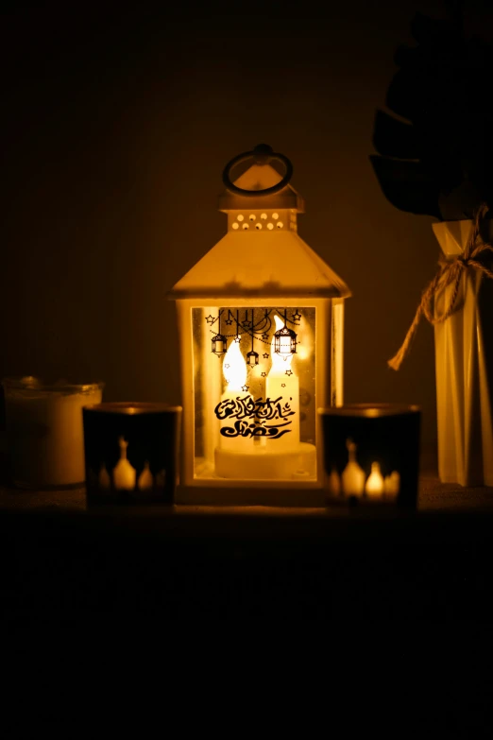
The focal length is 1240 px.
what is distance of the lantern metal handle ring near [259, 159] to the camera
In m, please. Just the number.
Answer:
0.934
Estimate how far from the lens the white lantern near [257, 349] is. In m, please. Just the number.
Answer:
0.931
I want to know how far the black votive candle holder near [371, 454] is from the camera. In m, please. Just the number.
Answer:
0.827
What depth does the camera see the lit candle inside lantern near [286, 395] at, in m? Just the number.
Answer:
0.923
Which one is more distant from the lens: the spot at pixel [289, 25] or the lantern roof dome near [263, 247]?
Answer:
spot at pixel [289, 25]
